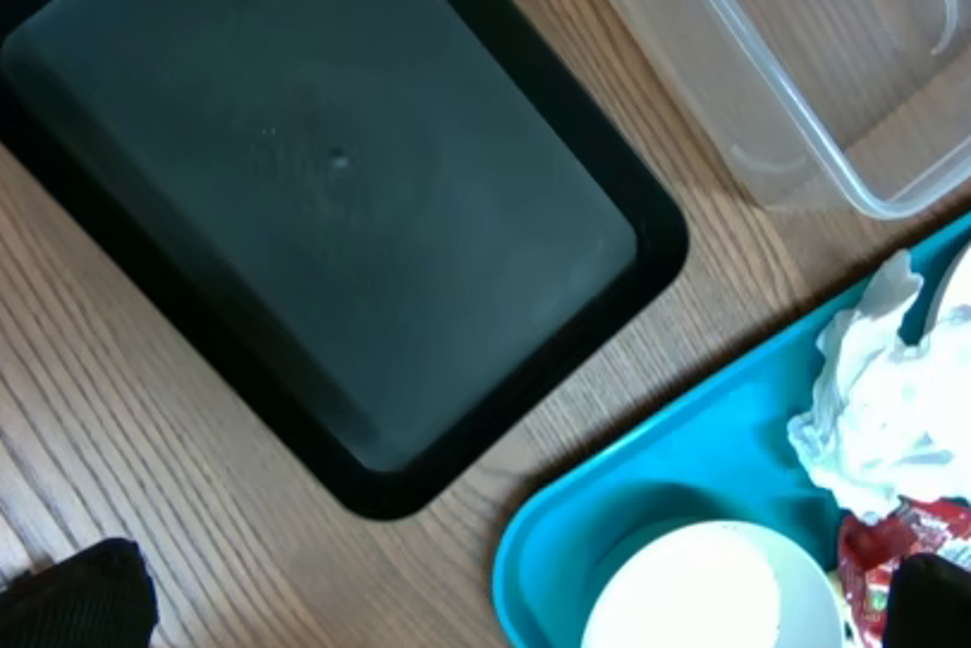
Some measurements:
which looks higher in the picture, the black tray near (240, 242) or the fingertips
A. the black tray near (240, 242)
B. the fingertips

A

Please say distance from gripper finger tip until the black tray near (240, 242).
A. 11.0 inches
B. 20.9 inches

A

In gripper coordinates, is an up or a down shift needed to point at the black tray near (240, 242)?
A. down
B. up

A

